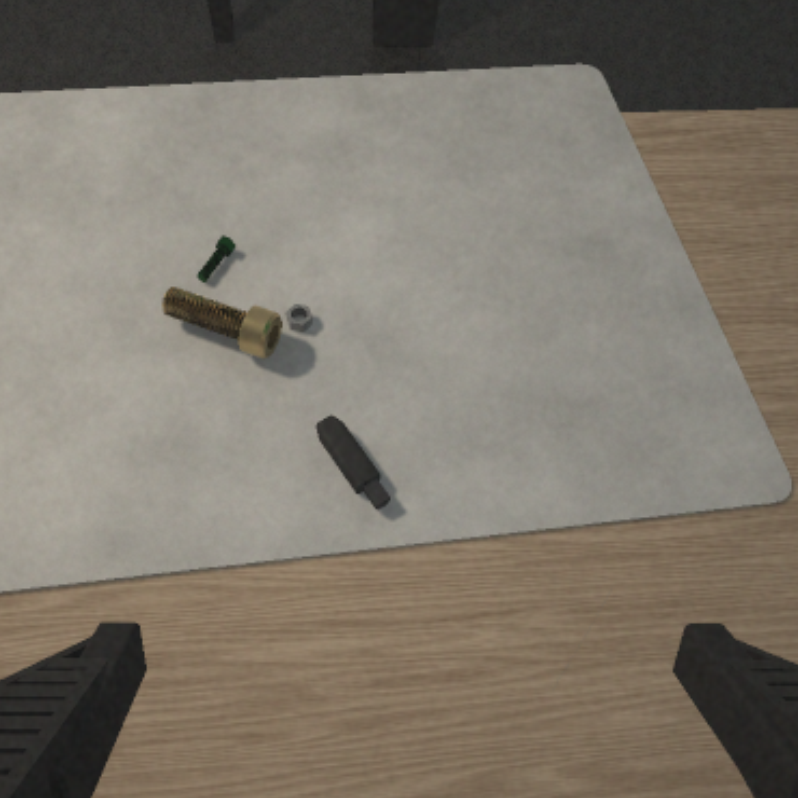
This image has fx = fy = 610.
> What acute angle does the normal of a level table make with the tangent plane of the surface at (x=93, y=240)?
90 deg.
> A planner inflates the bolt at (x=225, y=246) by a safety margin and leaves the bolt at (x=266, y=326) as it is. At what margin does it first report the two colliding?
0.7 inches.
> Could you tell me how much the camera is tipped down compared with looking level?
58 deg.
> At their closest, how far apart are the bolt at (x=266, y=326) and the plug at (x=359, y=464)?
1.9 inches.
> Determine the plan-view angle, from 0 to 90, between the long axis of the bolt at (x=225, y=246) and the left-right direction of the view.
67 deg.
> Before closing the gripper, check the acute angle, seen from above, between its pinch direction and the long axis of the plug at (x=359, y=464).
57 deg.
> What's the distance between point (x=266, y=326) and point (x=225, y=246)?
3.0 inches.
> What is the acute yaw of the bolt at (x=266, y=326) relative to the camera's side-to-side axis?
20 deg.
